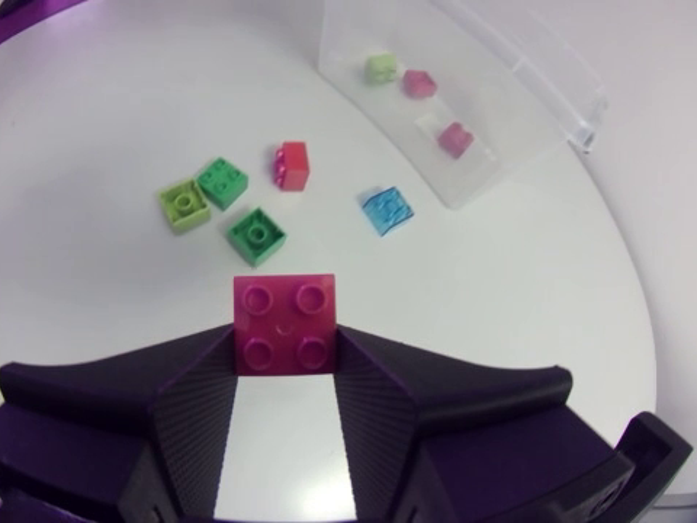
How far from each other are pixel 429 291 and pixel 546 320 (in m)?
0.168

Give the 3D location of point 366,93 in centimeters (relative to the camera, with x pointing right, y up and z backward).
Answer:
(2.4, 17.2, -31.1)

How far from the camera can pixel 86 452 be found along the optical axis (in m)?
0.028

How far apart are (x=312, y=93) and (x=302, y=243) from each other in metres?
0.179

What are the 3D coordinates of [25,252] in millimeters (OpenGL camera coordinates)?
(-274, 4, -182)

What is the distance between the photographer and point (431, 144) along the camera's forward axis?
291 mm

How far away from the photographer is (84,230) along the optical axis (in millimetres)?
209

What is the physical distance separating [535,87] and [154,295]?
303 millimetres

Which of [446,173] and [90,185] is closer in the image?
[90,185]

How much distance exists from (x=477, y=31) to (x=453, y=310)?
22.7 cm

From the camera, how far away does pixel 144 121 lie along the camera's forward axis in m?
0.256

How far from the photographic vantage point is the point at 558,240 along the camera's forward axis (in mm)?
378

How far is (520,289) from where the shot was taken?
1.068ft

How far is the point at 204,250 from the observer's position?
0.782ft

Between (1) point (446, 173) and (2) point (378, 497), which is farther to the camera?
(1) point (446, 173)

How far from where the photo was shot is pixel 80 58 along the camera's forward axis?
0.255 m

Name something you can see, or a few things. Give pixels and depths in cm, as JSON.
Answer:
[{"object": "magenta brick", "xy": [285, 315], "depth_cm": 9.9}]

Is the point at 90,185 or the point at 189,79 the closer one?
the point at 90,185
